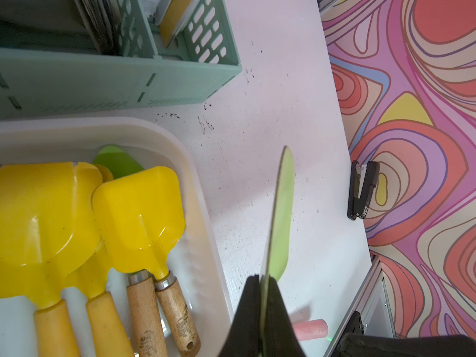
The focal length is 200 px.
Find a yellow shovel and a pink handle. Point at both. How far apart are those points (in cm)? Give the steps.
Yellow shovel: at (34, 228), depth: about 14.0 cm
Pink handle: at (310, 330), depth: about 33.2 cm
Difference in the image plane: about 31.9 cm
Depth difference = 33.2 - 14.0 = 19.2 cm
Straight-line distance = sqrt(difference in the image plane^2 + depth difference^2) = sqrt(31.9^2 + 19.2^2) = 37.2 cm
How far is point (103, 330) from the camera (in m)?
0.160
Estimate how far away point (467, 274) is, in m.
0.494
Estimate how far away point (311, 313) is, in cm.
38.6
